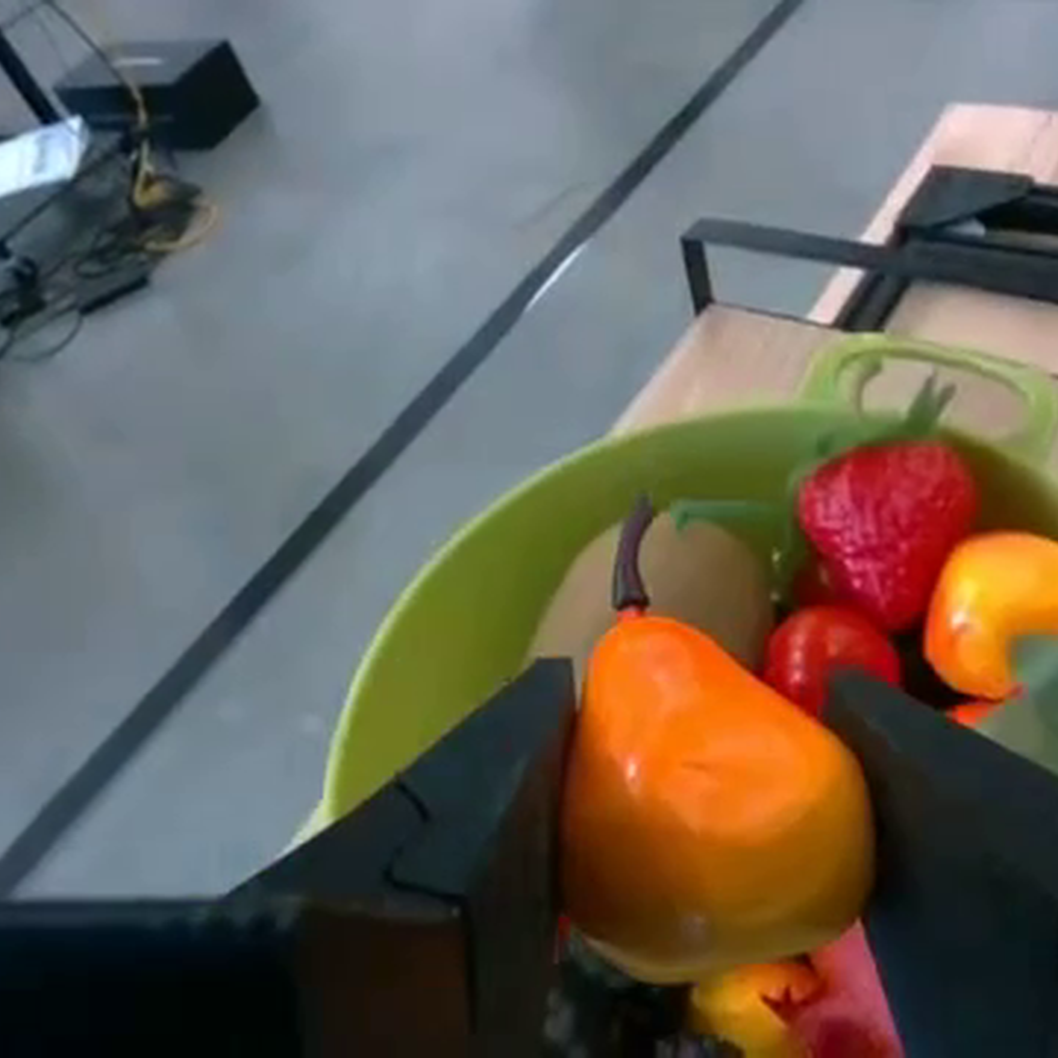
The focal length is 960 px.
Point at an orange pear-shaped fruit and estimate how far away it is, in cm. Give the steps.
Location: (703, 809)
Edges: (578, 729), (863, 773)
Span in the image = sqrt((863 - 578)^2 + (773 - 729)^2) = 288 px
Actual span ≈ 2.7 cm
Distance = focal length * actual span / span in the image = 960 * 2.7 / 288 = 9.0 cm
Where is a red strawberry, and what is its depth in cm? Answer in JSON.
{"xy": [883, 524], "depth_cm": 17.8}
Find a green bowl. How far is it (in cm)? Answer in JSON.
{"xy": [436, 653], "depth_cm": 19.7}
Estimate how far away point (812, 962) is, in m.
0.145
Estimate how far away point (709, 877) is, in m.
0.082
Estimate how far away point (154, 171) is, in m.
2.727
